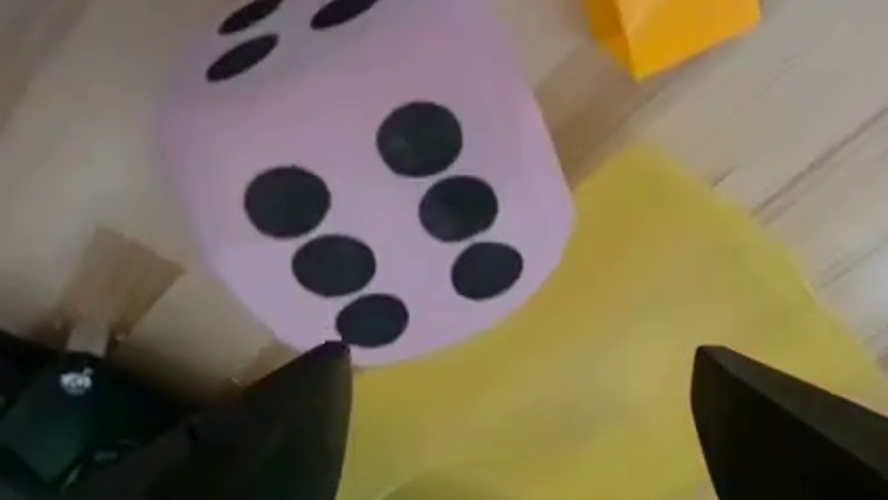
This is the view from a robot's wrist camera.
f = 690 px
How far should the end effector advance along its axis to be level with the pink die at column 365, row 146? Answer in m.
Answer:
0.037
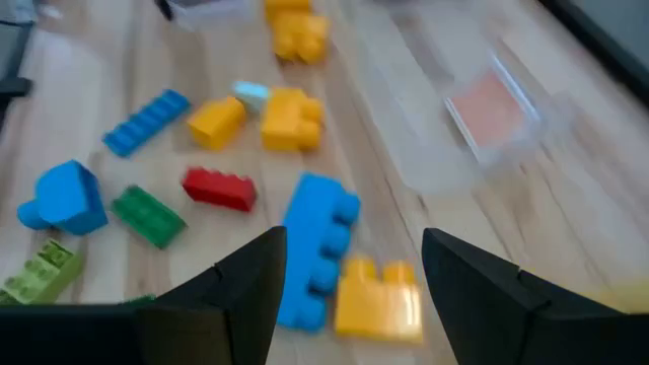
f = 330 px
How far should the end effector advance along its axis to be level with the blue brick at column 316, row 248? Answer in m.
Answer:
0.138
